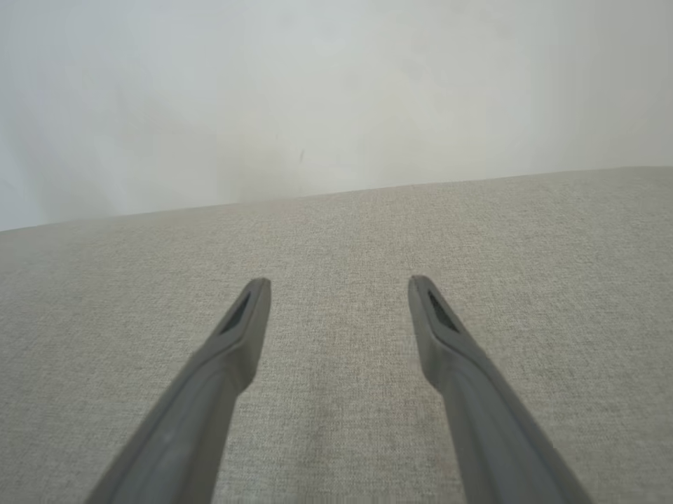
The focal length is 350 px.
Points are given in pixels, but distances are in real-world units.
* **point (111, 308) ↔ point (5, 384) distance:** 7.4 centimetres
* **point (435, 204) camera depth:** 32.7 centimetres
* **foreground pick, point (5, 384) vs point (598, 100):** point (5, 384)
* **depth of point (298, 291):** 23.2 centimetres
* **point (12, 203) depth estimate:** 67.7 centimetres
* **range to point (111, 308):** 25.1 centimetres
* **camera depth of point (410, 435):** 14.0 centimetres
